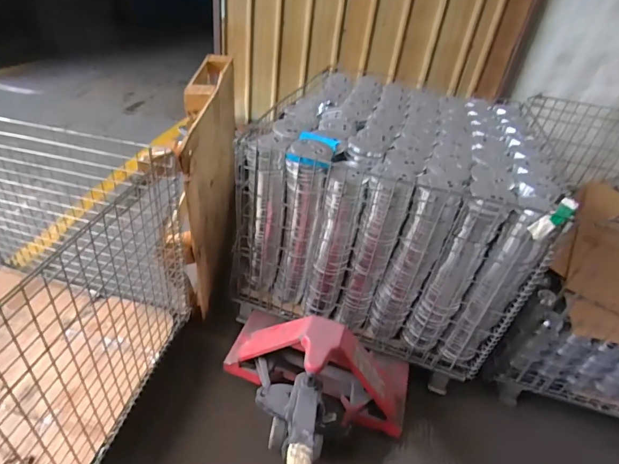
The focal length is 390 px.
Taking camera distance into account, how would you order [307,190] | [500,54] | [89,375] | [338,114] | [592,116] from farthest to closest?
[500,54]
[592,116]
[338,114]
[307,190]
[89,375]

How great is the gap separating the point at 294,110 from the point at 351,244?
24.00 inches

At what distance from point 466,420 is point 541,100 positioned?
157.3cm

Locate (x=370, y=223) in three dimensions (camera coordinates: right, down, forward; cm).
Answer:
(19.6, -2.7, 129.2)

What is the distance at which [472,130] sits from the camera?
64.20 inches

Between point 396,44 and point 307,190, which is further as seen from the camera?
point 396,44

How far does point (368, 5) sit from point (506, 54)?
2.964 feet

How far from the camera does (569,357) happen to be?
1.553 meters

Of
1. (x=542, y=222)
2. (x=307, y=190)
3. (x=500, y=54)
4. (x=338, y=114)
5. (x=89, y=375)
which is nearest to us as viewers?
(x=89, y=375)

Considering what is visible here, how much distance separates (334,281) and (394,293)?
8.65 inches

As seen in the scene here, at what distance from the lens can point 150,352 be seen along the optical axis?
4.411ft

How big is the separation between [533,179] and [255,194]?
912 mm

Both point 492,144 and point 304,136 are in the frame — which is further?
point 492,144

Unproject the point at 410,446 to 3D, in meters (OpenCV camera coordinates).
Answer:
(0.345, 0.743, 1.383)

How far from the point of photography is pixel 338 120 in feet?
5.029

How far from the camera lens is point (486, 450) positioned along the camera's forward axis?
159.5cm

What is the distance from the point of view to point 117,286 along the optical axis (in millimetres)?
1025

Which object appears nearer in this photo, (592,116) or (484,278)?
(484,278)

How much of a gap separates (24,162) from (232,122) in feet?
3.874

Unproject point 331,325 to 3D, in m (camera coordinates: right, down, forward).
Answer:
(0.068, 0.298, 1.257)

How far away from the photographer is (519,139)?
1603mm

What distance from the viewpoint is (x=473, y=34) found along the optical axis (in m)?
2.487

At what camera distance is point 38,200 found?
4.802ft
